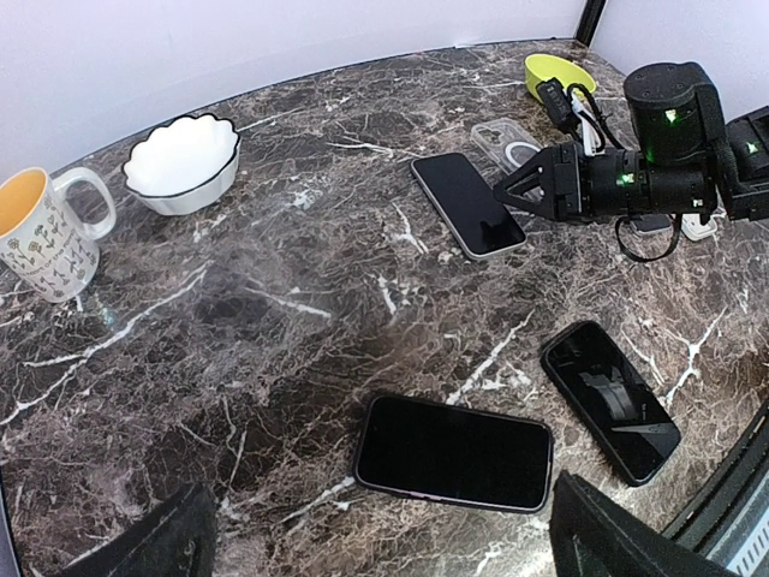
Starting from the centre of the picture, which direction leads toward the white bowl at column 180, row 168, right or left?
left
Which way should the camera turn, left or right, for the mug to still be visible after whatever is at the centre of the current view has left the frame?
left
